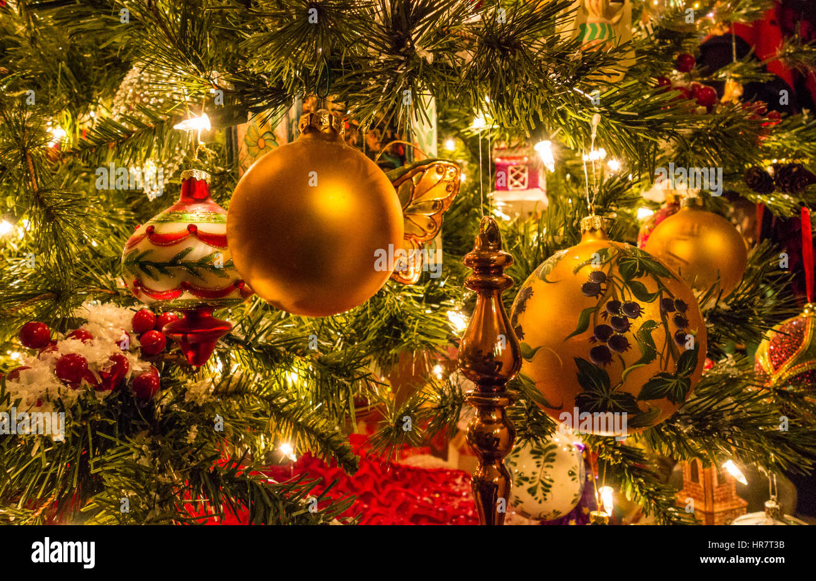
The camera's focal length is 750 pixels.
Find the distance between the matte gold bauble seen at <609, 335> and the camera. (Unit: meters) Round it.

0.31

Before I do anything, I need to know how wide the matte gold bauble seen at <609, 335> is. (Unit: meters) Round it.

0.08

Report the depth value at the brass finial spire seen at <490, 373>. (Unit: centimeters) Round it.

30

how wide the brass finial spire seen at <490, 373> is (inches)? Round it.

1

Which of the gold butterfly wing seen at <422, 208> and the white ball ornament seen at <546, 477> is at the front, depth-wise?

gold butterfly wing

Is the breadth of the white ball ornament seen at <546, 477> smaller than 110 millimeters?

yes

